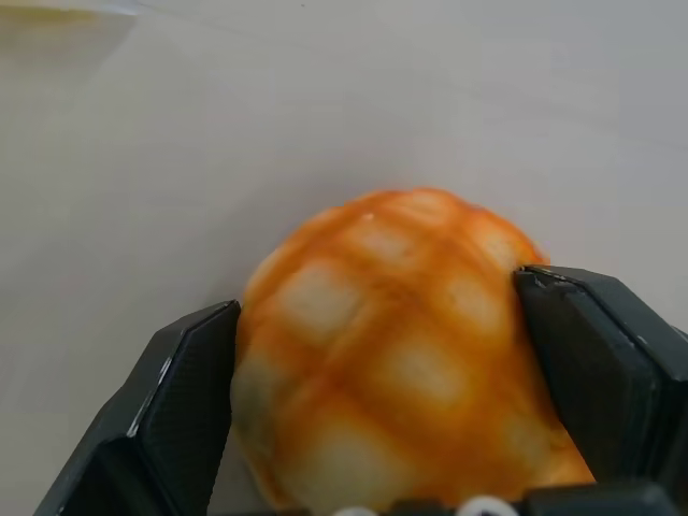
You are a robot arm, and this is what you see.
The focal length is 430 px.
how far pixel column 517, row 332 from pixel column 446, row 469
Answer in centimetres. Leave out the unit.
3.0
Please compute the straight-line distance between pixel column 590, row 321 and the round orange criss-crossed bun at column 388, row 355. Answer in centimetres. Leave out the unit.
3.2
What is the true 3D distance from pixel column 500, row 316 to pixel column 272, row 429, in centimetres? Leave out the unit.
4.8
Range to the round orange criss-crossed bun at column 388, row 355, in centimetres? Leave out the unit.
7.1
